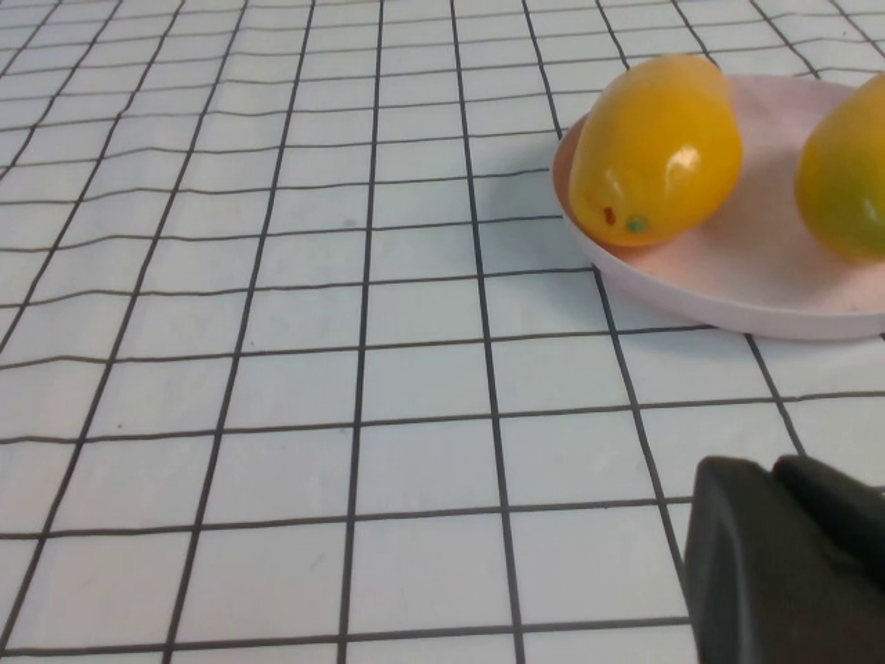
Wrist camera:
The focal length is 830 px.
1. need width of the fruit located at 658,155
62 mm.
